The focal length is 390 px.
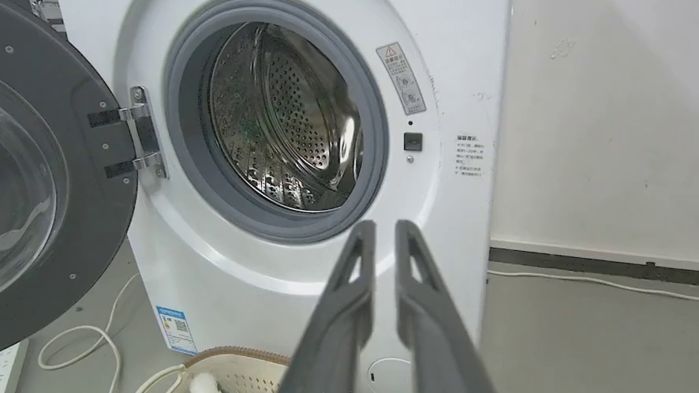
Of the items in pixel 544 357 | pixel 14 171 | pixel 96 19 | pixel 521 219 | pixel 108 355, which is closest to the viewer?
pixel 14 171

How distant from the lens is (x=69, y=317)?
3.187ft

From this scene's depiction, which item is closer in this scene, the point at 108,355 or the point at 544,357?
the point at 544,357

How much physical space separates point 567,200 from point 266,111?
28.35 inches

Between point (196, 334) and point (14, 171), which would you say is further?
point (196, 334)

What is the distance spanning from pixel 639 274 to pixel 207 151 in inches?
39.57

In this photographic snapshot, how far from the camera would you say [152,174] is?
62.6cm

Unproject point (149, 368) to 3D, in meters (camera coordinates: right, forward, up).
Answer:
(-0.400, 0.786, -0.345)

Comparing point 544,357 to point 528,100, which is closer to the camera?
point 544,357

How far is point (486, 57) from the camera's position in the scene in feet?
1.23

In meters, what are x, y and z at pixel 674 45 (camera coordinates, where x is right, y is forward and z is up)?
(0.641, 0.712, 0.300)

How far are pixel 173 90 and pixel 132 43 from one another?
8.3 cm

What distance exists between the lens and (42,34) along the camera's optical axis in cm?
47.5

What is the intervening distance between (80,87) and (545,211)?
939mm

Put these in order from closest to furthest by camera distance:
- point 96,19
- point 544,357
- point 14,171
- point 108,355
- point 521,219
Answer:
1. point 14,171
2. point 96,19
3. point 544,357
4. point 108,355
5. point 521,219

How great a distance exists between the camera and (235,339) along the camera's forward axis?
2.275 ft

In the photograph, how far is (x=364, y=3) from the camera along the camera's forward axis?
1.367ft

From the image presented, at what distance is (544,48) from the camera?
2.622ft

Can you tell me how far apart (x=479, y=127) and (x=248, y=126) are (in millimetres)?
477

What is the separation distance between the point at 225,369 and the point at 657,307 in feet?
2.99

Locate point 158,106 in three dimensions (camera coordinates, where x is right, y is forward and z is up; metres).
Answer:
(-0.275, 0.581, 0.131)

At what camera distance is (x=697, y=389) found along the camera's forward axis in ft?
2.01

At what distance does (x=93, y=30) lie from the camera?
54.9cm
